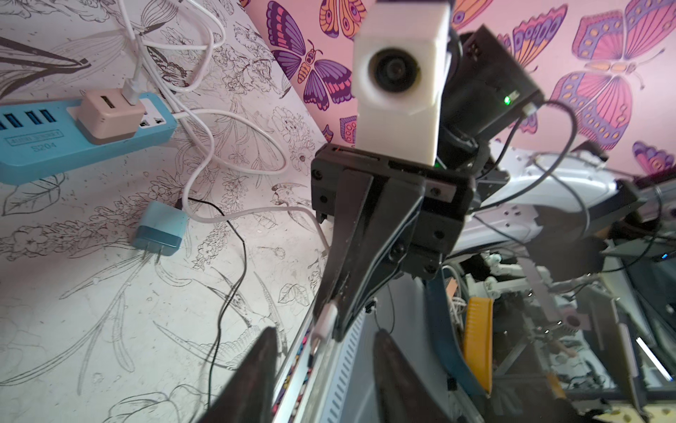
Question: Which direction, right or left, in the camera's frame, would you tell someone to slide the beige adapter seen at (109,119) so it sits level with the gripper side to side?
Answer: Right.

Question: If someone crossed the blue two-pronged adapter seen at (163,224) over to the gripper's opposite side, would it move left or right as seen by the camera?
Answer: Right.

Question: If this photo were mirrored by mistake, on which side of the blue power strip seen at (45,147) would the blue two-pronged adapter seen at (163,224) appear, right or left?
Answer: Left.

Question: If the gripper must avoid moving toward the beige adapter seen at (109,119), should it shift right or left in the camera image?
Answer: Right.

Question: Annotating this image, I draw a line starting at the blue power strip seen at (45,147) and ending at the gripper. Does it head left or right?
Answer: Right.

